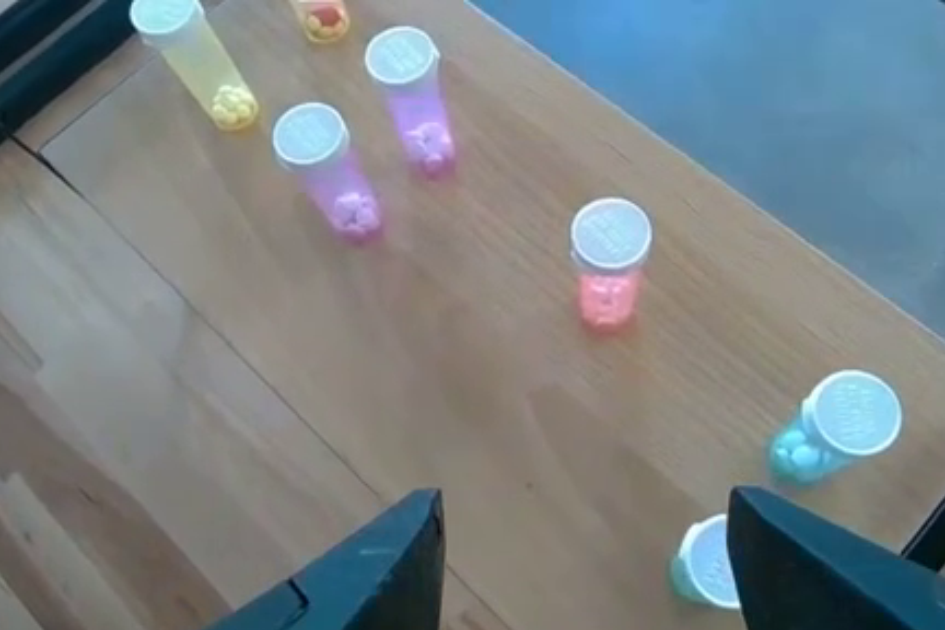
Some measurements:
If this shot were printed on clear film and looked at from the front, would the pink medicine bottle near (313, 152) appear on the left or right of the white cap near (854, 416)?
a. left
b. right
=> a. left
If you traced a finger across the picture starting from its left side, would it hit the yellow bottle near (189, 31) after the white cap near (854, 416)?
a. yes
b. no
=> b. no
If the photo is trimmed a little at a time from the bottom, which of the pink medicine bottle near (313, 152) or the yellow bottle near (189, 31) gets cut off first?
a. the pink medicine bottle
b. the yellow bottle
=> a. the pink medicine bottle
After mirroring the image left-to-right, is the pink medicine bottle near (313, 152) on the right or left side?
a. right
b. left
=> a. right
